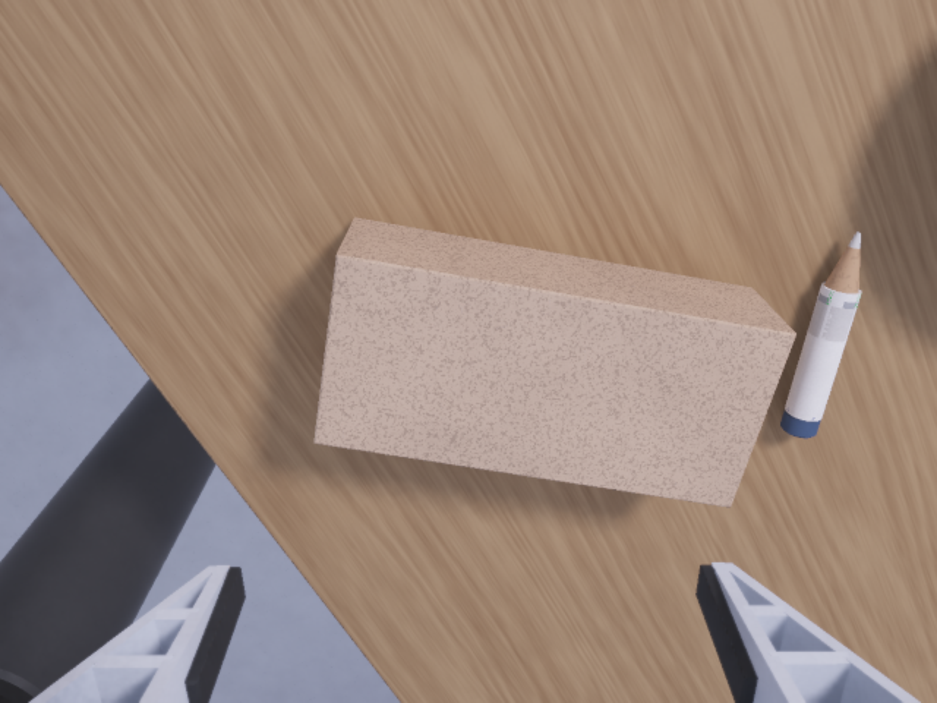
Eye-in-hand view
Q1. Could you say whether the marker seen at 823,344 or the box seen at 545,363 is closer to the end effector tips? Answer in a sentence.
A1. Of the marker seen at 823,344 and the box seen at 545,363, the one with less distance to the fingertips is the box.

Q2. To aim at the surface at 895,177, where should the TCP go, across and up or down? Answer in a sentence.
A2. Getting the TCP in line with the surface at 895,177 takes 17.2 centimeters to the right and 2.5 centimeters up.

Q3. Check whether the end effector's approach axis comes within 2.2 centimeters of the surface at 385,192. Reply YES or NO.
A3. NO

Q4. fingers to the surface at 621,438 how far
Answer in a sentence.
A4. The separation between the fingertips and the surface at 621,438 measures 17.7 centimeters.

Q5. From the fingertips, how far forward (along the gripper axis) is the surface at 385,192? Answer in a sentence.
A5. Ignoring sideways offset, the surface at 385,192 is ahead of the fingertips along the gripper's pointing direction by 20.7 centimeters.

